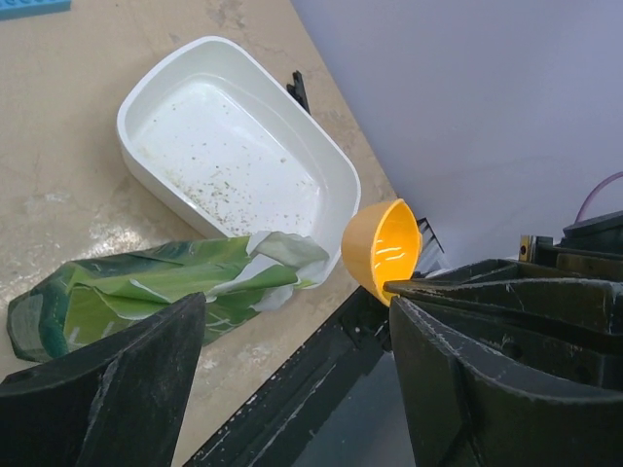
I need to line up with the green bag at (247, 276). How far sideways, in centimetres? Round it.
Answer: left by 3 cm
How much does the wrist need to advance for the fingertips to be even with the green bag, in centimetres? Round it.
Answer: 5 cm
